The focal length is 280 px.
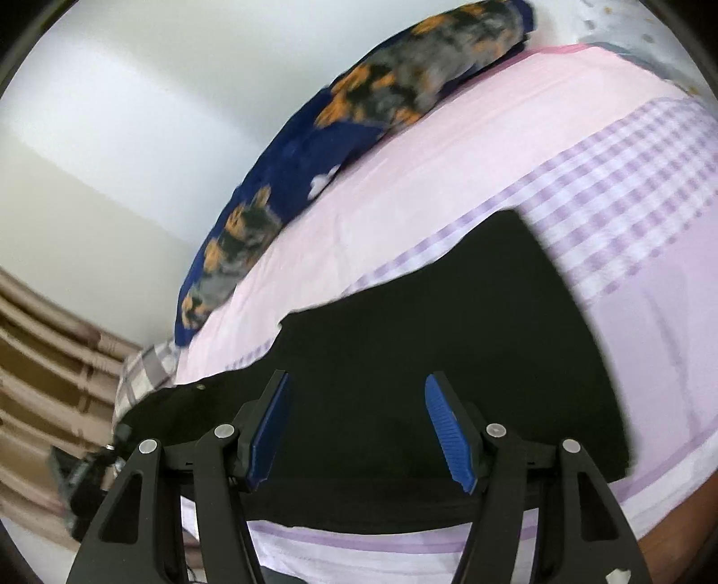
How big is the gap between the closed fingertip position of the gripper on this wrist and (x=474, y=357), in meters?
0.09

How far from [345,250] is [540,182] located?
239 millimetres

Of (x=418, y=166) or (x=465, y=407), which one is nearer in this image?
(x=465, y=407)

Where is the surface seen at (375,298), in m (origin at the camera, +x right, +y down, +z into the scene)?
(0.017, -0.006, 0.260)

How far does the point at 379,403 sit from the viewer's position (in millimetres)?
209

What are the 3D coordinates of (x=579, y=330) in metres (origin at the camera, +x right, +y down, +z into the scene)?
(0.139, 0.016, 0.132)

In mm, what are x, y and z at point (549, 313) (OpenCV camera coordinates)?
(125, 6, 149)

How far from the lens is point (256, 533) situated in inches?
9.36

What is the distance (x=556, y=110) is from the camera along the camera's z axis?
0.20 m

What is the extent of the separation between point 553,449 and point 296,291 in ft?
1.17

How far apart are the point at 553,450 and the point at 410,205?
0.28 m

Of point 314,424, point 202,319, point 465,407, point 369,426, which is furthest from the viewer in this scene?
point 202,319

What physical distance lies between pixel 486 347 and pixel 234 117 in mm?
575

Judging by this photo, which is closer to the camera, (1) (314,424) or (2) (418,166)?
(1) (314,424)

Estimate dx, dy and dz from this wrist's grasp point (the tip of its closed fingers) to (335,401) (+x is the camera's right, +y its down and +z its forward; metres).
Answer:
(-0.021, 0.050, 0.106)

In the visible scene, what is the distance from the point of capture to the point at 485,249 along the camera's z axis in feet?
0.64

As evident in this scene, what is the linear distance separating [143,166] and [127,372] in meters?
0.71

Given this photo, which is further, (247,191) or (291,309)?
(247,191)

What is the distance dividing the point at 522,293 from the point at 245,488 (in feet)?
0.62

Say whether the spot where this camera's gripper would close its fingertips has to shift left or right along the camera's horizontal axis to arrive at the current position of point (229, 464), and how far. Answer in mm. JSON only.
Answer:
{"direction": "left", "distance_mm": 38}

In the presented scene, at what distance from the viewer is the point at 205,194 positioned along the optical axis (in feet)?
1.76

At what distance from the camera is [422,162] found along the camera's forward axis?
312 millimetres

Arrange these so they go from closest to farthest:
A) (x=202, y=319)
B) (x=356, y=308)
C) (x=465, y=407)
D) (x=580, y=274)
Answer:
(x=465, y=407), (x=580, y=274), (x=356, y=308), (x=202, y=319)

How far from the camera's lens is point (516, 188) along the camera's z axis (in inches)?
8.16

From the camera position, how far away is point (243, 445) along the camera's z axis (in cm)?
6.9

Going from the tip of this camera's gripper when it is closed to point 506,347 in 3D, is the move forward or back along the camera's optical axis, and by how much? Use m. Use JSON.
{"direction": "forward", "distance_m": 0.032}

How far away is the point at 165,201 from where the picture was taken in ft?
1.70
